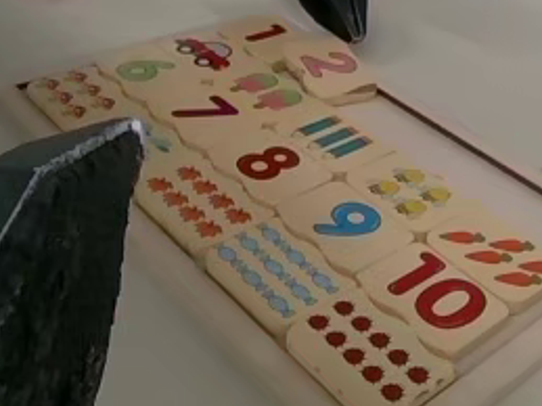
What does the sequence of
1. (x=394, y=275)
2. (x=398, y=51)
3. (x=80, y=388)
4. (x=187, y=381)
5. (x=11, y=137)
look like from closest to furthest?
(x=80, y=388), (x=187, y=381), (x=394, y=275), (x=11, y=137), (x=398, y=51)

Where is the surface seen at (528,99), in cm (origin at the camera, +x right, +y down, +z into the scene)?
(10.8, -4.4, 33.4)

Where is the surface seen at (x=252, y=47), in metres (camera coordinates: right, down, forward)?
(-0.008, -0.066, 0.340)

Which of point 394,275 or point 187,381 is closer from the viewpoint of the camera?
point 187,381

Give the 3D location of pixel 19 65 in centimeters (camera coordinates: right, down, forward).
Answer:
(-9.8, -5.5, 32.6)

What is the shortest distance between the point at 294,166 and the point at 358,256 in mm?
47

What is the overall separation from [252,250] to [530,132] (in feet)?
0.438

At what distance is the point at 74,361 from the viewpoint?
84 millimetres

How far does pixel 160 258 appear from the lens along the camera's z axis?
242 millimetres

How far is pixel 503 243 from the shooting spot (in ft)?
0.825

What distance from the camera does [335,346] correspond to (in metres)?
0.217

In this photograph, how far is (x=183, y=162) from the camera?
10.79 inches

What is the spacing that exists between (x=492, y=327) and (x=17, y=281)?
0.175 m

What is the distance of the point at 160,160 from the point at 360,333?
0.310 feet

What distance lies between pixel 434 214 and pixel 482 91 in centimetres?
9.7

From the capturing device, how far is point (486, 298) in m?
0.232

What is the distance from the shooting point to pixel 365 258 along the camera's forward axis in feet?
0.795

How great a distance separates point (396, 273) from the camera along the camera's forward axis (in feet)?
0.782

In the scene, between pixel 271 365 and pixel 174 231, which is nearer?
pixel 271 365

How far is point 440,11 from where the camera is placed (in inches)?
15.57

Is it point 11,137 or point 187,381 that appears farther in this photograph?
point 11,137

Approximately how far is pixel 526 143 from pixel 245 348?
0.488ft

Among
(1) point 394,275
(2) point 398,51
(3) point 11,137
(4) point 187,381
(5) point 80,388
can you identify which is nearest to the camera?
(5) point 80,388
